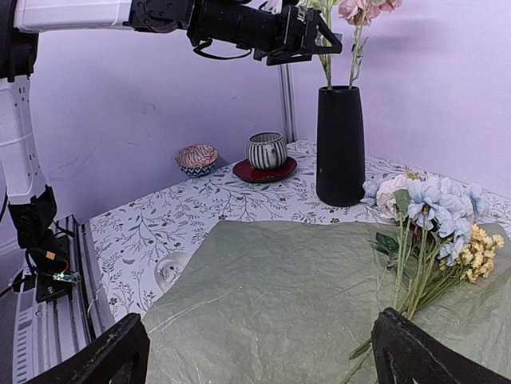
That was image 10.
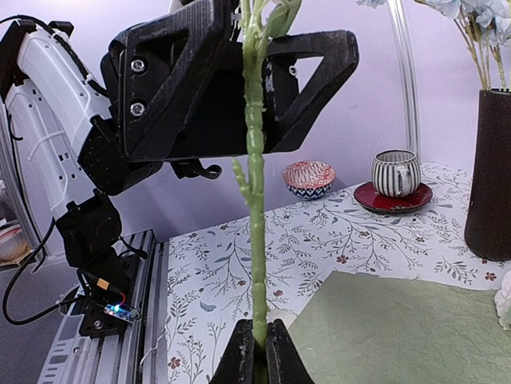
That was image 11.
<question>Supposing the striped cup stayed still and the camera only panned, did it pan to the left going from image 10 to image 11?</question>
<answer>yes</answer>
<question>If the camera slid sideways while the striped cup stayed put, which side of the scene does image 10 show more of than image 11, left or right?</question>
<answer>right</answer>
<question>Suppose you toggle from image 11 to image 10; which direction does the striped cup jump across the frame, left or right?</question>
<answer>left</answer>
